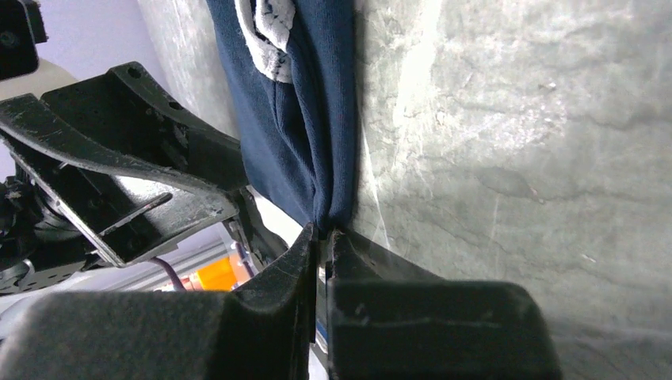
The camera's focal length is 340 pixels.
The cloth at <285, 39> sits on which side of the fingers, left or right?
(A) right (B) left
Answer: (B) left
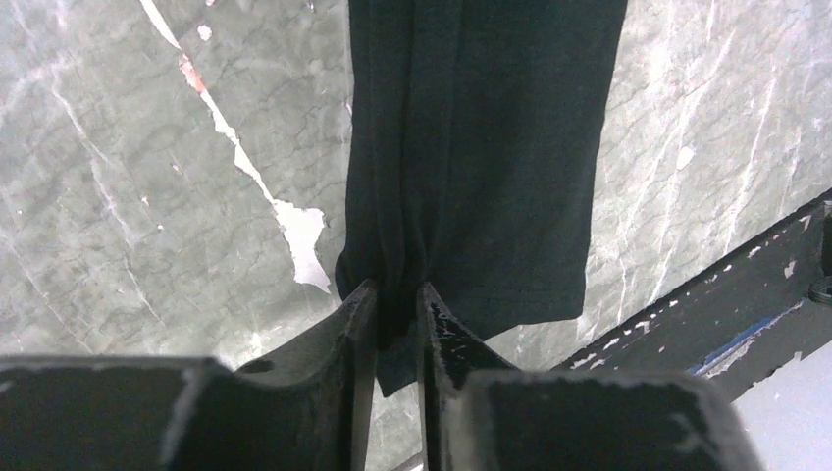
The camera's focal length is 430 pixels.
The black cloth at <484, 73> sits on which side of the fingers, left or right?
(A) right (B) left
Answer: (A) right
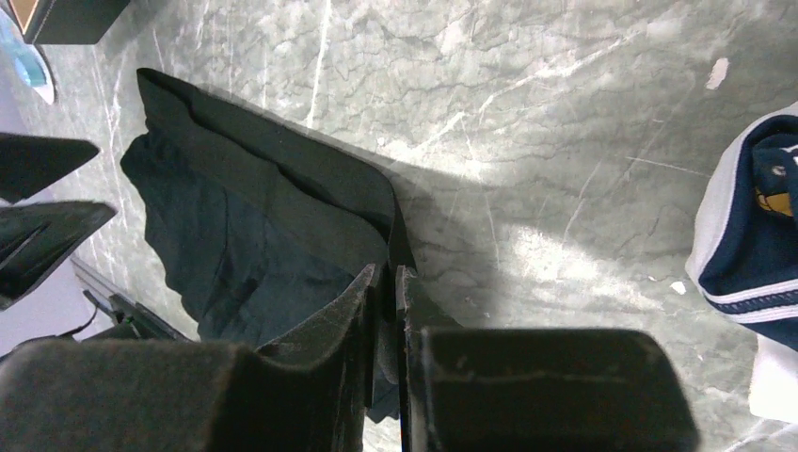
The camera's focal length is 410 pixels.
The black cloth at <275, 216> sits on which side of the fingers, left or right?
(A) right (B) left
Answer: (B) left
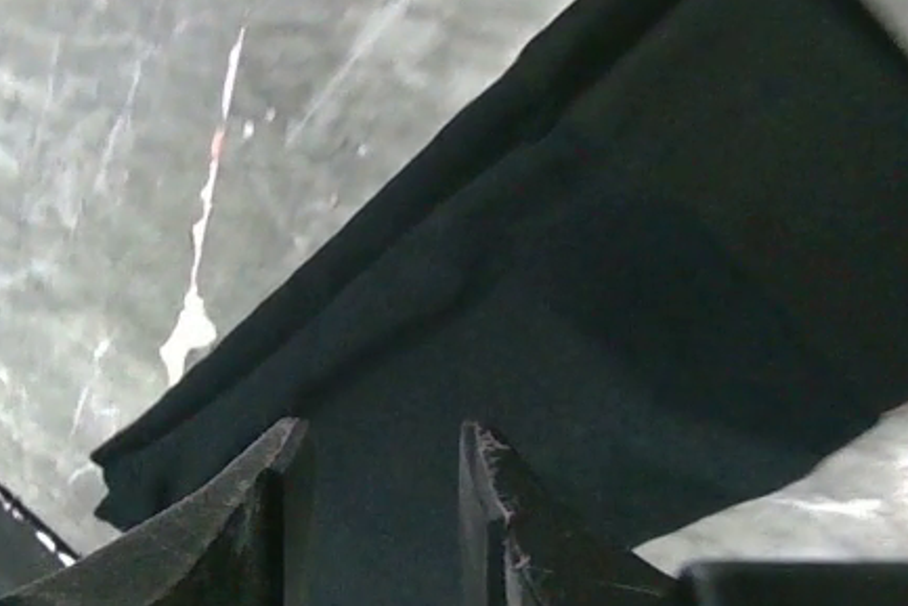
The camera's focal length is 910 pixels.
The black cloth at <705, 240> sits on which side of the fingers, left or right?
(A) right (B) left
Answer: (A) right
